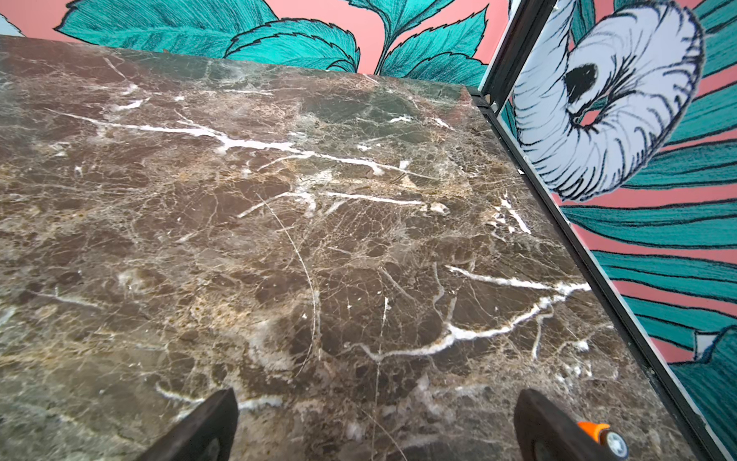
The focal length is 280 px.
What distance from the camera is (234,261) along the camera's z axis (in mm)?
184

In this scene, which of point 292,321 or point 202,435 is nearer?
point 202,435

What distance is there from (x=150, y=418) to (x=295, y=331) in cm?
7.3

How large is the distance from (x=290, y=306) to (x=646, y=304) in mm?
314

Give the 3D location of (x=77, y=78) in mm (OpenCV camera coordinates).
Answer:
(-269, -131, 271)

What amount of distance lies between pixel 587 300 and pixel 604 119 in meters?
0.20

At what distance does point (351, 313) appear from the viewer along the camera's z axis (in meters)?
0.17

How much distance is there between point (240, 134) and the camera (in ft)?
0.85

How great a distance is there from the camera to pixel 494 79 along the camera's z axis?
1.406ft

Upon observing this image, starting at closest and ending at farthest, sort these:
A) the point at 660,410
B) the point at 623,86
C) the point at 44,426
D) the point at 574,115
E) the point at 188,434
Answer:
the point at 188,434 < the point at 44,426 < the point at 660,410 < the point at 623,86 < the point at 574,115

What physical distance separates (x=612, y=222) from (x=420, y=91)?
25.2 cm

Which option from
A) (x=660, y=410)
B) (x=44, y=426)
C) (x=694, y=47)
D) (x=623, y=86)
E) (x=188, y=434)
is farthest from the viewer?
(x=623, y=86)

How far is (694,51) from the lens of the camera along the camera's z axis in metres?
0.23

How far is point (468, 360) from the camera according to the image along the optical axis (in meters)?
0.17

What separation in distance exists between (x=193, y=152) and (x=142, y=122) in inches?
2.29

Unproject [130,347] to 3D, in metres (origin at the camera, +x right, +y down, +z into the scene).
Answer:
(-0.124, 0.057, 0.146)

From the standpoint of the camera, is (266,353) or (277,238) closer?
(266,353)

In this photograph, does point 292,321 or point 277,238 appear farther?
point 277,238

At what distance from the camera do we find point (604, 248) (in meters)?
0.29

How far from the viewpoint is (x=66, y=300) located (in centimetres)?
15.5

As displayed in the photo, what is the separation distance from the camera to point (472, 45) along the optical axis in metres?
0.40

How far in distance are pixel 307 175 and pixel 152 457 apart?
201 millimetres

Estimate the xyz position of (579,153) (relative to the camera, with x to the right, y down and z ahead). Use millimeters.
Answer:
(239, -81, 318)
